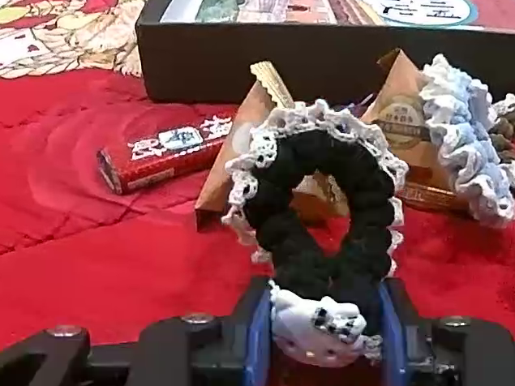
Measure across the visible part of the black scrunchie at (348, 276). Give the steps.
Actual size ≈ 4.1 cm
Edges: (243, 214), (390, 240)
Size in the image = √((390 - 243)² + (240 - 214)²) = 149 px
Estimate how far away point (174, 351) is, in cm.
8.9
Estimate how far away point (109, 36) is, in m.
0.355
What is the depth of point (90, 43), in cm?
34.4
